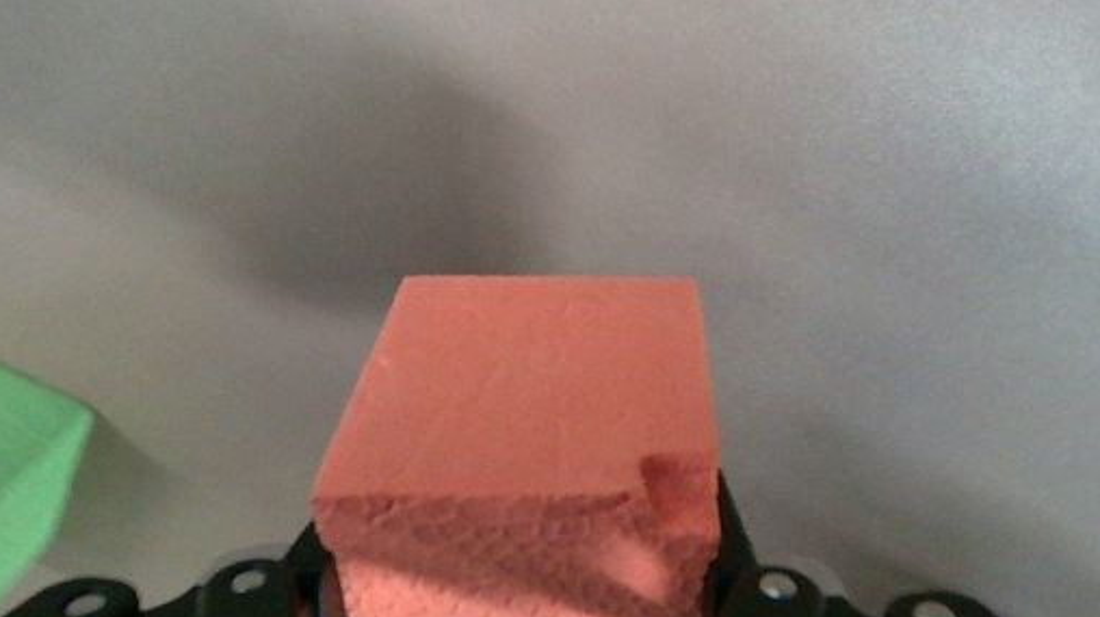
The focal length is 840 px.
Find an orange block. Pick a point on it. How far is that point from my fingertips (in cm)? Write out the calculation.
Where the fingertips would meet: at (536, 532), depth ≈ 16.4 cm
Orange block: at (518, 486), depth ≈ 11.7 cm
Forward = object depth − fingertip depth = 11.7 − 16.4 = -4.7 cm
Right of the fingertips ≈ 0.0 cm
Down from the fingertips ≈ -2.4 cm
Total distance = √(forward² + right² + down²) = √((-4.7)² + 0.0² + (-2.4)²) = 5.3 cm
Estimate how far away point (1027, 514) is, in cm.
27.6
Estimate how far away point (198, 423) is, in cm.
26.7
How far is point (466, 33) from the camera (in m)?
0.222
